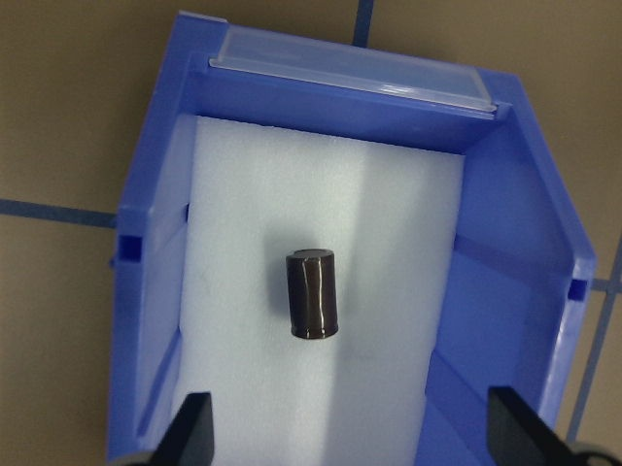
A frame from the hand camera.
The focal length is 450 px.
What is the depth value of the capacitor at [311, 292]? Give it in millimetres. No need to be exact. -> 274 mm
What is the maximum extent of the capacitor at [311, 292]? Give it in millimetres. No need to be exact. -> 55 mm
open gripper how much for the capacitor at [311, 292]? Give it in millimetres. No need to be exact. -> 29 mm
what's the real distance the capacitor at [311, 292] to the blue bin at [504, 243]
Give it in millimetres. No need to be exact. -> 117 mm
